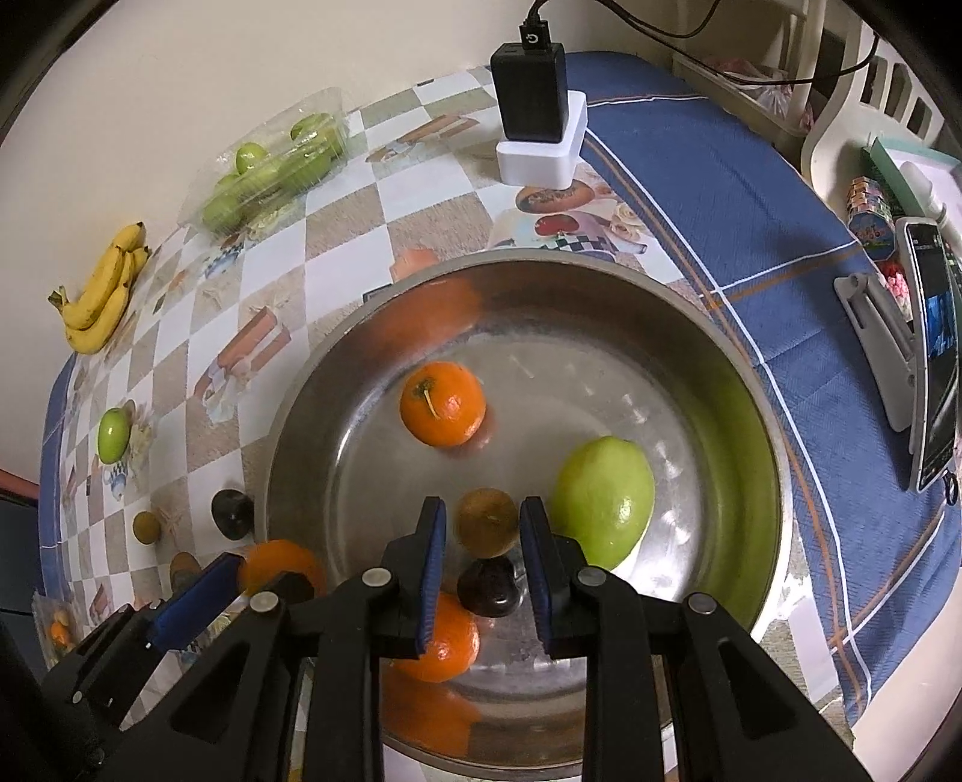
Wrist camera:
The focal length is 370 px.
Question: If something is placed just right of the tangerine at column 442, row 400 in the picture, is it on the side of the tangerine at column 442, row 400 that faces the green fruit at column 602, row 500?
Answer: yes

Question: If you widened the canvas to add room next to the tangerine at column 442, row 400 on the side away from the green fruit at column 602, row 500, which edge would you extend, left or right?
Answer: left

